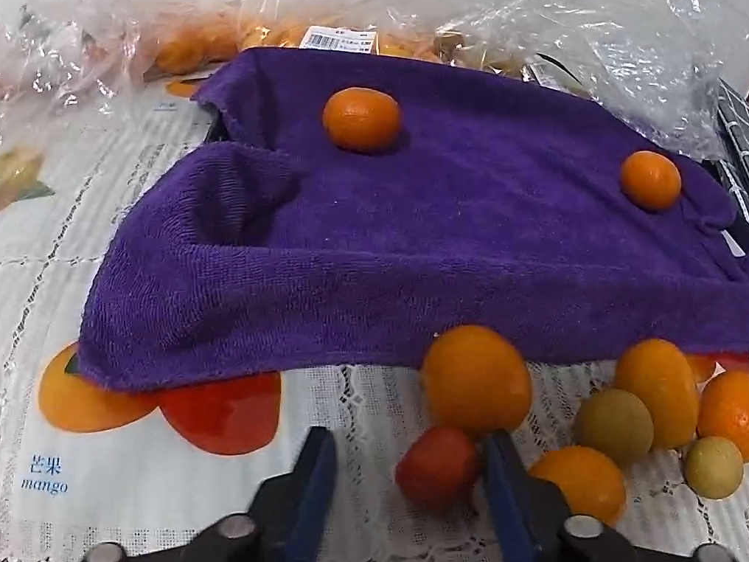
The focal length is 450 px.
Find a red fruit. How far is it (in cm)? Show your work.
Location: (438, 474)
Edges: (409, 501), (471, 440)
Span in the image = sqrt((471 - 409)^2 + (501 - 440)^2) = 87 px
Actual span ≈ 2.3 cm
Depth = focal length * actual span / span in the image = 450 * 2.3 / 87 = 11.9 cm
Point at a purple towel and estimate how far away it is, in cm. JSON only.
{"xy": [278, 251], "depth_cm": 12.3}
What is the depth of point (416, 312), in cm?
14.0
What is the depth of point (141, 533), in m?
0.097
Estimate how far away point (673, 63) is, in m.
0.303
